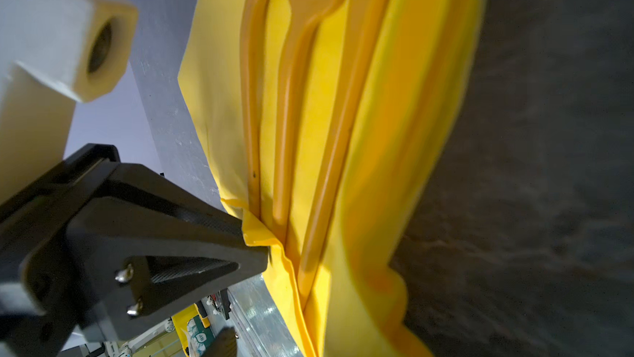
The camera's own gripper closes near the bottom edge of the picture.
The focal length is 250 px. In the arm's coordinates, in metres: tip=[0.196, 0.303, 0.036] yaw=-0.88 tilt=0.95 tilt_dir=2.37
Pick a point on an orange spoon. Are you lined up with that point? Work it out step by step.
Orange spoon: pixel (312, 3)
Going straight down, the gripper lands at: (322, 319)
Offset right in the image ≈ -0.017 m
Offset up in the image ≈ 0.100 m
Image right, in the arm's axes = (cos(yaw), sin(yaw)) = (cos(-0.88), sin(-0.88)) = (0.637, -0.771)
Image up, in the arm's axes = (-sin(yaw), cos(yaw)) = (0.771, 0.637)
Move = offset right × image right + offset up × image up = -0.017 × (0.637, -0.771) + 0.100 × (0.771, 0.637) = (0.066, 0.077) m
Goal = tip + move = (0.196, 0.303) + (0.066, 0.077) = (0.262, 0.380) m
Distance to move = √(0.066² + 0.077²) = 0.101 m
Lined up (within 0.02 m)? 0.101 ≥ 0.02, so no
